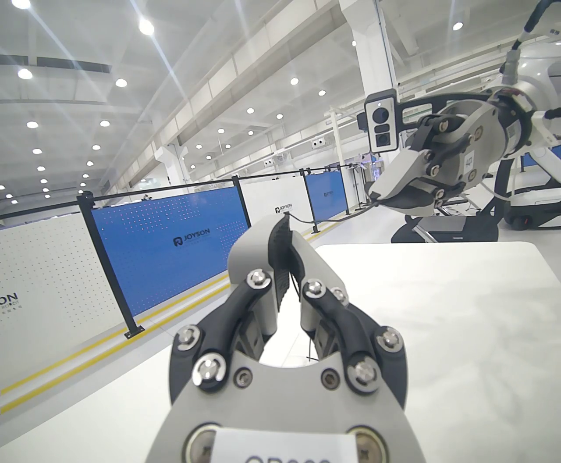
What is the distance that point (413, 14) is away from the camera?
3.287 m

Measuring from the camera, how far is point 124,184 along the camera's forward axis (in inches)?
225.12

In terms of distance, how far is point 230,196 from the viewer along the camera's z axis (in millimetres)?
2634

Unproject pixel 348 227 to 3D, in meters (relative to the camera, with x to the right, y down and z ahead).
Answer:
(1.123, -0.070, 3.671)

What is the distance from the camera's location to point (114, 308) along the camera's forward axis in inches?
66.82

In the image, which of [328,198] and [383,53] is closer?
[383,53]

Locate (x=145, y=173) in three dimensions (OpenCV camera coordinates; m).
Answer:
(-3.806, -1.593, 5.624)

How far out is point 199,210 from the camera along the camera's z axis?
232.6 cm

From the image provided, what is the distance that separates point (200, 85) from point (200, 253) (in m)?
3.951

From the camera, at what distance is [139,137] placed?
16.154 ft

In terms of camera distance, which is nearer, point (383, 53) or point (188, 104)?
point (383, 53)

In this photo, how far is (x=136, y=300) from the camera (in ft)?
5.948

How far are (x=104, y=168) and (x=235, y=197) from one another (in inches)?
208.66

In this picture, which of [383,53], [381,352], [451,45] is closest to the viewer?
[381,352]

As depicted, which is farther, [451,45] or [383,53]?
[451,45]

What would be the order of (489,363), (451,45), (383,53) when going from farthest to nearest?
(451,45)
(383,53)
(489,363)

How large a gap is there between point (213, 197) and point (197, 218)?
1.107 ft

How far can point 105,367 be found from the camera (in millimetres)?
1440

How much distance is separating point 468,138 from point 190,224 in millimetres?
2371

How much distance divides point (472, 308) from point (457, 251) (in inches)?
8.85

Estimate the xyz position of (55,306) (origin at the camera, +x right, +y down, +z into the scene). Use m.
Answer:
(-1.719, 0.558, 1.447)

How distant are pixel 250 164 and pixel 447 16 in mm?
5102

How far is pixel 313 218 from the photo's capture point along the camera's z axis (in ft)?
12.638
